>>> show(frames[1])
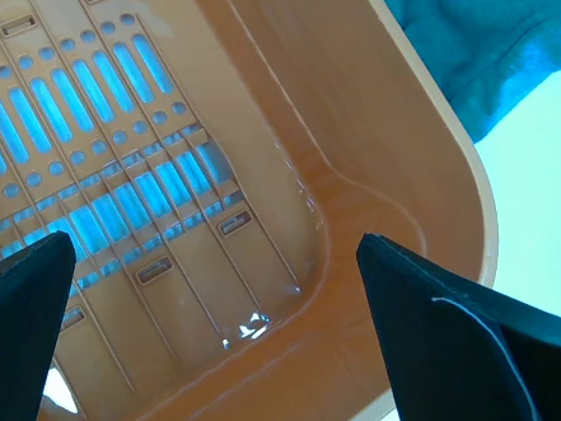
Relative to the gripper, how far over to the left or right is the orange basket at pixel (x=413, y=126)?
Just about 3.7 in to the right.

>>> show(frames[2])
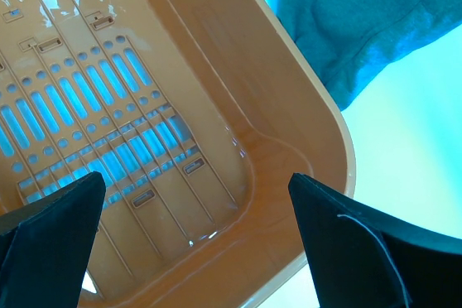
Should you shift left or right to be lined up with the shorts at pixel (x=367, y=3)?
My answer: right.

